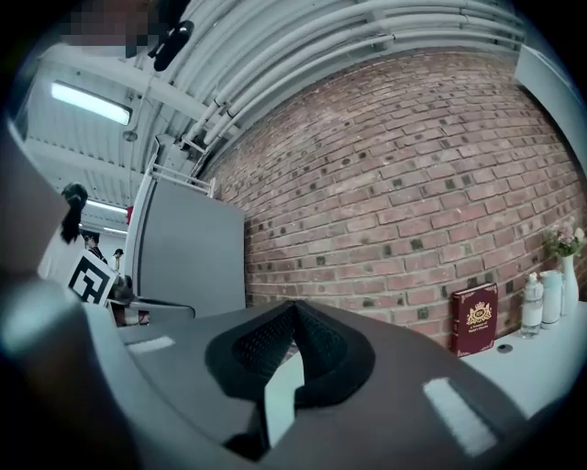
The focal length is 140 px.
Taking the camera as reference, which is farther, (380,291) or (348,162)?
(348,162)

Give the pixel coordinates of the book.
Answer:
(474, 318)

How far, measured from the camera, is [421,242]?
366 mm

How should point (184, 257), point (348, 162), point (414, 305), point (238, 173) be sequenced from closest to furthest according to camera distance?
point (414, 305), point (184, 257), point (348, 162), point (238, 173)

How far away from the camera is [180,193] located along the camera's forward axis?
48.9 cm

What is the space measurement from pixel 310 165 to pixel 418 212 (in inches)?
20.83

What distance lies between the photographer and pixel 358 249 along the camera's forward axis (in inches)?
19.11

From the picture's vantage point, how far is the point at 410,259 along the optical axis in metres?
0.379

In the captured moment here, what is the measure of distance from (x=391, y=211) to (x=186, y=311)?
0.605 meters

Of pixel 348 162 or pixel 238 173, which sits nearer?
pixel 348 162

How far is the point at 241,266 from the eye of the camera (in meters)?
0.711

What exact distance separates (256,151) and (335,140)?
26.19 inches

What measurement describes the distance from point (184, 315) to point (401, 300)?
1.856ft

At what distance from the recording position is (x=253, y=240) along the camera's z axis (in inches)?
32.07

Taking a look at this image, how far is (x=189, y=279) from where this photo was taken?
46.6 cm

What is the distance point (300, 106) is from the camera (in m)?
0.820

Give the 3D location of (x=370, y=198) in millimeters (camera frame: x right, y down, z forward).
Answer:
(288, -132, 489)

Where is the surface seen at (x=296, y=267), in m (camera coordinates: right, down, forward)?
(0.006, 0.158, 0.618)
